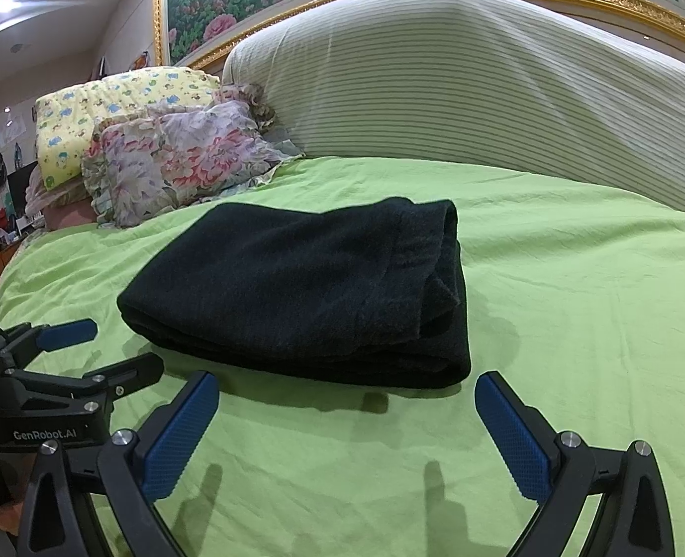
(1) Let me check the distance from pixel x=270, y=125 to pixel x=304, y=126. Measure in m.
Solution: 0.091 meters.
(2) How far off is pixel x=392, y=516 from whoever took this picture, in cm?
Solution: 10.5 centimeters.
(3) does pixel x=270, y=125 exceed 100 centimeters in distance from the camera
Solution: Nope.
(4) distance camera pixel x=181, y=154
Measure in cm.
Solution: 50.8 centimeters.
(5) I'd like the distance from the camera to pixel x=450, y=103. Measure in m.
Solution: 0.397 meters.
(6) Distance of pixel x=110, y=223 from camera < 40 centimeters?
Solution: Nope.
